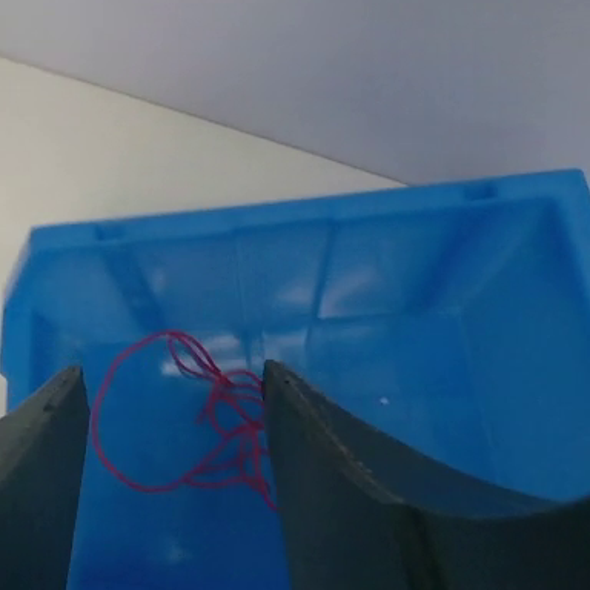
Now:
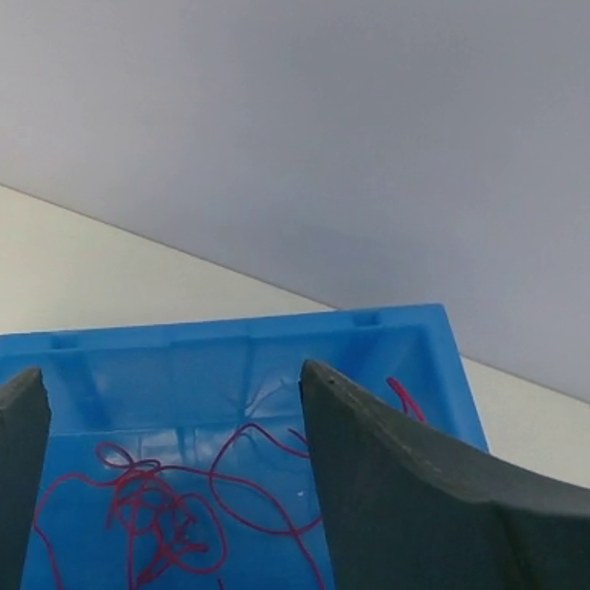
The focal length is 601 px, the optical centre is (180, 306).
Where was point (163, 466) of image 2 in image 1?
[225, 371]
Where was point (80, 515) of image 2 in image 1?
[138, 425]
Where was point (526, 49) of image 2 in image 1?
out of view
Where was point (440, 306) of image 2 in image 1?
[577, 171]
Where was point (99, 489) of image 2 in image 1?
[157, 397]
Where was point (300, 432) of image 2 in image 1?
[383, 332]
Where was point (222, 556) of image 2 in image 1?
hidden
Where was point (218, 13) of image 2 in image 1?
out of view
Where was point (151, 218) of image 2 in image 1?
[204, 92]
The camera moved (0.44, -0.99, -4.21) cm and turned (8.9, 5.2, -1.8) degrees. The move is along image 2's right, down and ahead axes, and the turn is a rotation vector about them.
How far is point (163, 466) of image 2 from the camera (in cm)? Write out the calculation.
Match in image 1: (225, 371)
Lens distortion: small
With the camera's turn undone = (225, 371) rotated by (-8.9, -5.2, 1.8) degrees = (167, 468)
Parallax in x = 167 − 163 = 4 px, too small to triangulate
Depth ≈ 34.5 cm
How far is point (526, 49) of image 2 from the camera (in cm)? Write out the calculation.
Match in image 1: out of view, so can't triangulate
Depth ≈ 20.8 cm
